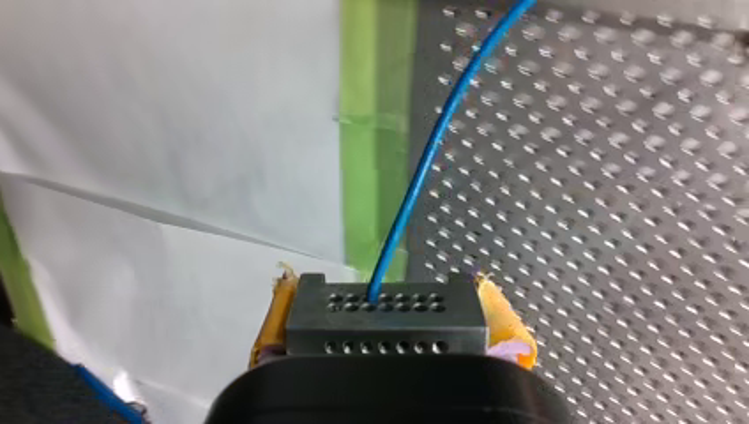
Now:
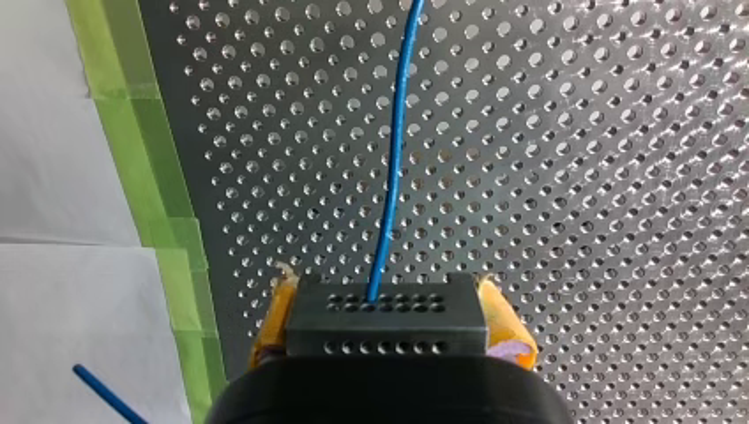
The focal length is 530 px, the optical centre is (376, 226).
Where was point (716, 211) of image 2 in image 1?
out of view
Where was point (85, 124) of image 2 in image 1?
[324, 144]
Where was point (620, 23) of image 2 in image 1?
out of view
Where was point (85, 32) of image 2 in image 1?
[348, 58]
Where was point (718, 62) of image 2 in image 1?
out of view
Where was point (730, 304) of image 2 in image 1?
out of view
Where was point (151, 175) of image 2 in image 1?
[373, 202]
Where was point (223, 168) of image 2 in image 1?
[448, 209]
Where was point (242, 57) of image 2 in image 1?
[503, 105]
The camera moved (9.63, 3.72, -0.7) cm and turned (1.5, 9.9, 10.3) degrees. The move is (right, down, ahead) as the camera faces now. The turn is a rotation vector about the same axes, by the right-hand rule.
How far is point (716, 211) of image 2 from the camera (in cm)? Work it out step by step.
Match in image 1: out of view, so can't triangulate
Estimated depth ≈ 37.5 cm
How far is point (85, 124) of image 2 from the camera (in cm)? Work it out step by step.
Match in image 1: (324, 144)
Lens distortion: small
With the camera's turn undone = (324, 144) rotated by (-1.5, -9.9, -10.3) degrees = (217, 175)
Parallax in x = 217 - 85 = 132 px
Pixels from centre = 217 - 376 = -159 px
Depth = (focal length × move right - pixels from centre × move ahead) / parallax = (530 × 9.63 - (-159) × (-0.7)) / 132 = (5103.9 - 111.3) / 132 = 4992.6 / 132 = 37.8 cm
